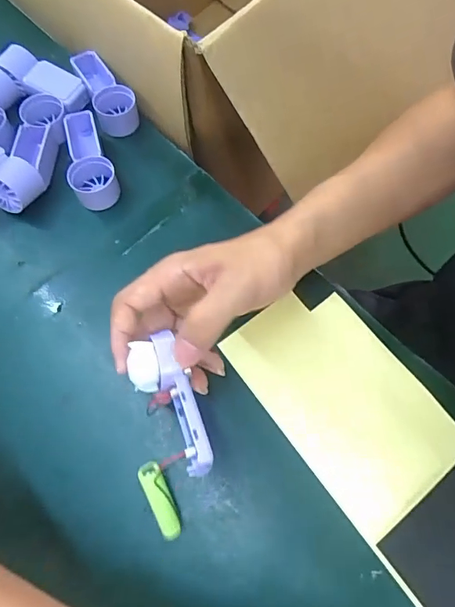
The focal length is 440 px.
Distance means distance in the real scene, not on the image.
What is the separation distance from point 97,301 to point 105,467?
0.129m

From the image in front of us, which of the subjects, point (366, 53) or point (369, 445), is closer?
point (369, 445)

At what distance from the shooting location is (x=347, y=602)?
308 mm

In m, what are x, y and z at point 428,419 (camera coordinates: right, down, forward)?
(0.154, 0.087, 0.343)

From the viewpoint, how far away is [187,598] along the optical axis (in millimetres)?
309

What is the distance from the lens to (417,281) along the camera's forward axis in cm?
55.9

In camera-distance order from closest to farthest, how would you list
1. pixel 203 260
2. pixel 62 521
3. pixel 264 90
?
pixel 203 260
pixel 62 521
pixel 264 90

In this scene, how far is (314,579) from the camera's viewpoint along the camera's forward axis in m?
0.314

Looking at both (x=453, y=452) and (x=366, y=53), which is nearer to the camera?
(x=453, y=452)

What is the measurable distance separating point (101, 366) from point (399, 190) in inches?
11.16

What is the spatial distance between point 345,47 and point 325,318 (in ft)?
0.853

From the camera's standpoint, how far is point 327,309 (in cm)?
36.8

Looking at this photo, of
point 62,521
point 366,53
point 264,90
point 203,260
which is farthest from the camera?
point 366,53

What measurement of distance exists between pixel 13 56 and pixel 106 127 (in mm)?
120

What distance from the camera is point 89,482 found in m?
0.336

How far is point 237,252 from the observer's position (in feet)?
0.951

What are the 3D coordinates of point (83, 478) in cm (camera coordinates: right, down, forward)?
(-10.5, 12.6, 33.7)

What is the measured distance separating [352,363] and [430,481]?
9.7 centimetres

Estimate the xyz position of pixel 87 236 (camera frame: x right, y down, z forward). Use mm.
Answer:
(-125, -61, 389)

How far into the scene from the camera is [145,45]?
365 mm

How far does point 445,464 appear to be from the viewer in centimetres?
33.0

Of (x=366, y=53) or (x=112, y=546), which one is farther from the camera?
(x=366, y=53)

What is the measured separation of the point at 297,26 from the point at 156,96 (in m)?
0.145
